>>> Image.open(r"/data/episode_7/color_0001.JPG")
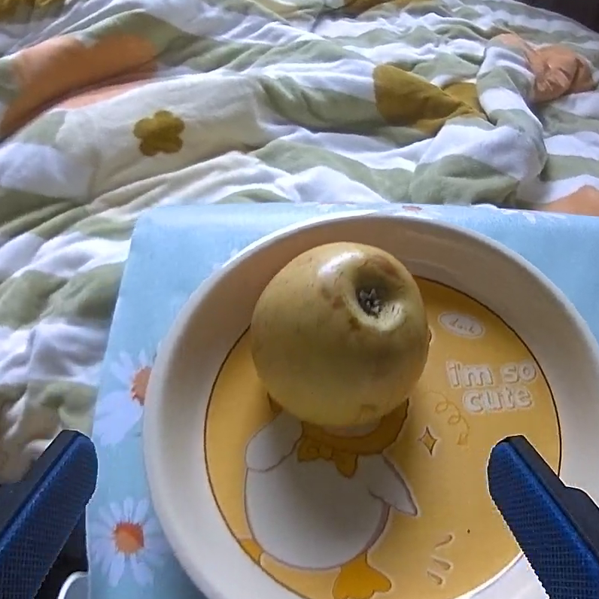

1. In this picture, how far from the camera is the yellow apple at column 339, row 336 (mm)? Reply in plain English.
Roughly 153 mm.
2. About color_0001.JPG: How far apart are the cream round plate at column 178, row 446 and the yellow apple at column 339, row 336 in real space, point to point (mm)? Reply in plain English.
approx 78 mm
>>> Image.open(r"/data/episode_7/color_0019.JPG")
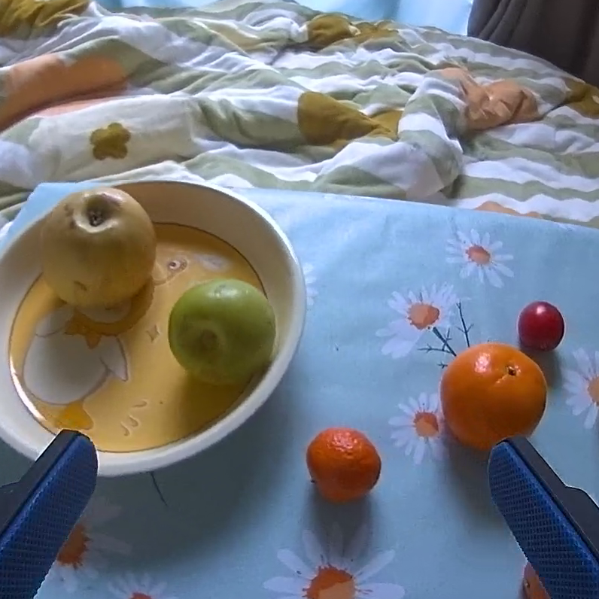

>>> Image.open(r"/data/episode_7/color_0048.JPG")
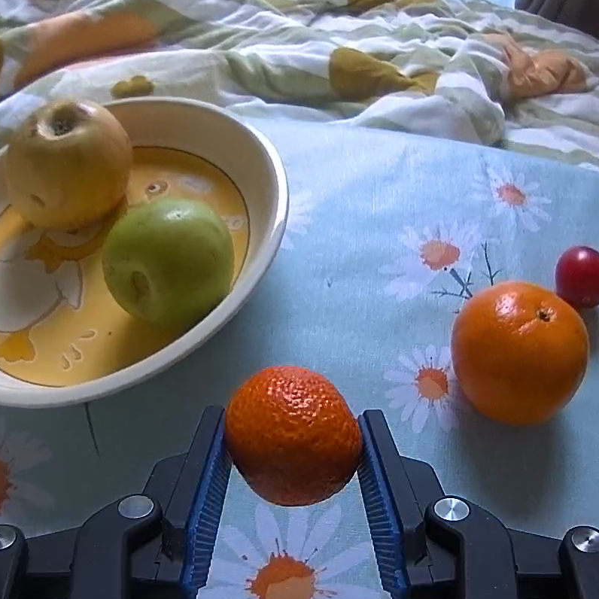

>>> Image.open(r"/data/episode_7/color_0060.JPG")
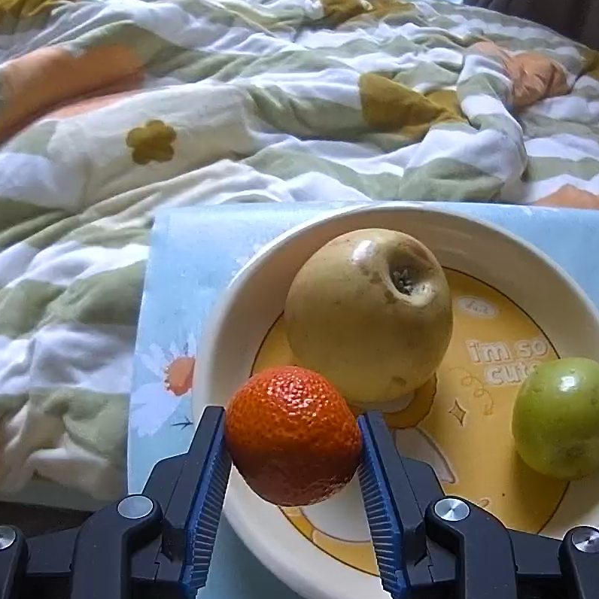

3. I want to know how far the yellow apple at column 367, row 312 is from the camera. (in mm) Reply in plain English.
The camera is 164 mm from the yellow apple at column 367, row 312.
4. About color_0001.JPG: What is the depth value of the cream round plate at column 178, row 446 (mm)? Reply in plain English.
172 mm.
